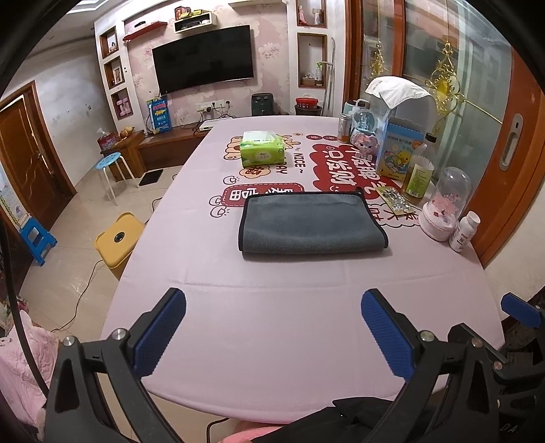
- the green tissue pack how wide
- Something like 13.5 centimeters.
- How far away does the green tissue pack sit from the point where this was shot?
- Roughly 59.7 centimeters.
